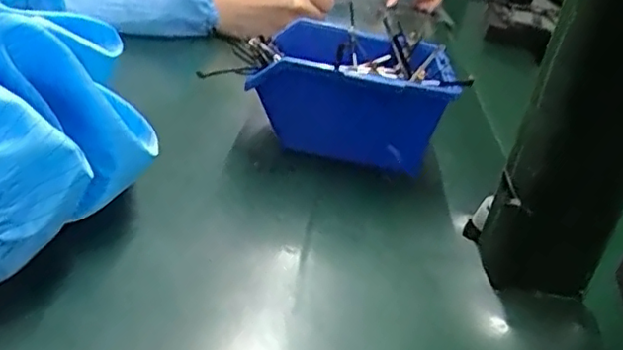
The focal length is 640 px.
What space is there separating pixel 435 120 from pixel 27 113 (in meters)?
0.234

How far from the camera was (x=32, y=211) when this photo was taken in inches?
8.64

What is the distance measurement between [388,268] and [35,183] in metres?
0.180

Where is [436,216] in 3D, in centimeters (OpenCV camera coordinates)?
(7.1, 2.3, 35.9)

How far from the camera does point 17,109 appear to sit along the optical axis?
21.3 centimetres

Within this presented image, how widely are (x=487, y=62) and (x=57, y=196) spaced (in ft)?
2.737

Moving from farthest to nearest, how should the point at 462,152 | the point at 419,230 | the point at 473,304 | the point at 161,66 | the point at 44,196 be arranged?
the point at 462,152
the point at 161,66
the point at 419,230
the point at 473,304
the point at 44,196

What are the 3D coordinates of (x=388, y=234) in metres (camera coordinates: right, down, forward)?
(0.042, 0.033, 0.349)

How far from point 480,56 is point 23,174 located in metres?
0.870

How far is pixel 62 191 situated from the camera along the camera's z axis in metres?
0.227

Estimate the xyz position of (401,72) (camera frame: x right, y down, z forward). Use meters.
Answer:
(0.064, -0.072, 0.449)

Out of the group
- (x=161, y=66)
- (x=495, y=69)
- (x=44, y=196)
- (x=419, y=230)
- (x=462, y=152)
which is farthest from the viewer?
(x=495, y=69)

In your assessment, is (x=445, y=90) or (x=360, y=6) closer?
(x=445, y=90)

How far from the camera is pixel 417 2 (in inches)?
37.92

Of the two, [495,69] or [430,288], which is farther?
[495,69]

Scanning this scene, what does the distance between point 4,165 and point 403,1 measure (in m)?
0.809

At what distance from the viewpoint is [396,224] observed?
0.357 metres

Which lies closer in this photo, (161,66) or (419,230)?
(419,230)

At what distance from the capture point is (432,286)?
307 millimetres

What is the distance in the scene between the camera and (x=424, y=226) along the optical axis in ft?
1.136

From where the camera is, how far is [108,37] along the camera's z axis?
0.310m

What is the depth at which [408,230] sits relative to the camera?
0.346m

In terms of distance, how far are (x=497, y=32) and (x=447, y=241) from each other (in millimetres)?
727
